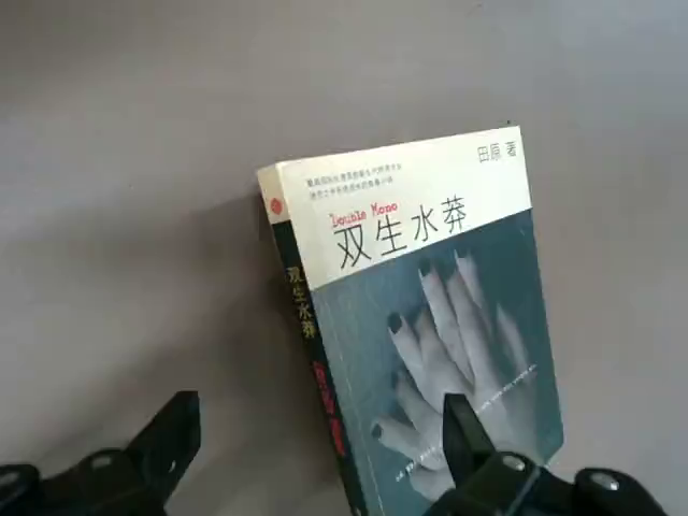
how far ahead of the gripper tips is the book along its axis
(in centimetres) That'd be 4.7 cm.
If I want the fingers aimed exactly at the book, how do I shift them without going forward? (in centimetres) About 3.6 cm right and 5.2 cm up.
